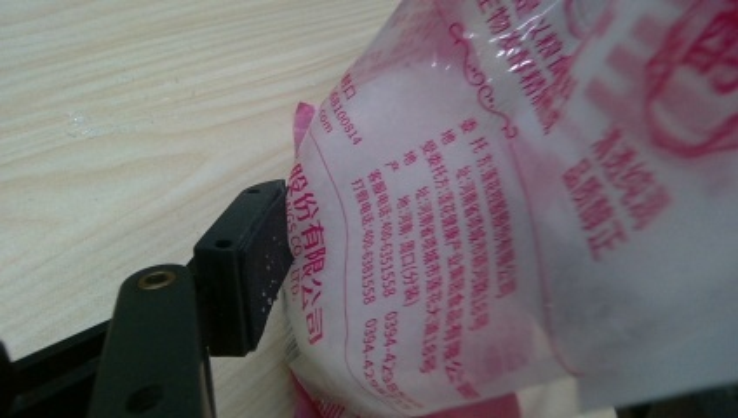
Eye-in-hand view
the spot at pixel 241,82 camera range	191 millimeters.
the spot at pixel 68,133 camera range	147 millimeters.
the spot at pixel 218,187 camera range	152 millimeters.
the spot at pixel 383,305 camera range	74 millimeters.
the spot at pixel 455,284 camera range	67 millimeters.
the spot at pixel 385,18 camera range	270 millimeters.
